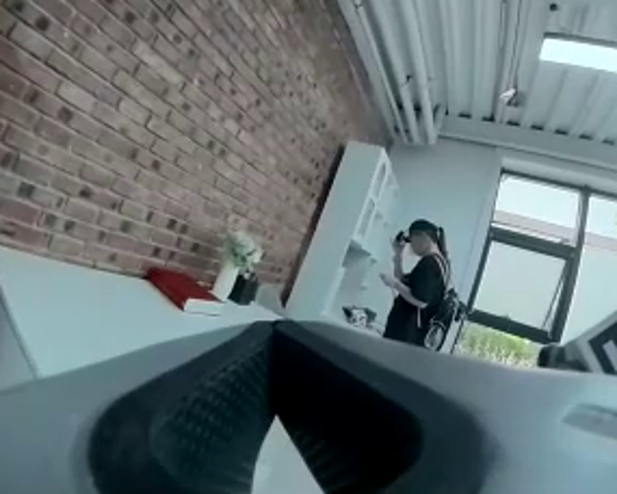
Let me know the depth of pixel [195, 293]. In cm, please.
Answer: approx. 110.5 cm
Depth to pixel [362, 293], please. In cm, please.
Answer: approx. 281.1 cm
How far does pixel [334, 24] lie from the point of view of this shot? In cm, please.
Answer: approx. 168.1 cm
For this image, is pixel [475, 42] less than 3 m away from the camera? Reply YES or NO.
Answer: YES
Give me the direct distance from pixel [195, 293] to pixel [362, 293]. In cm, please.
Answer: approx. 191.3 cm
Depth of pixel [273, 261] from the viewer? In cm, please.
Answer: approx. 195.2 cm
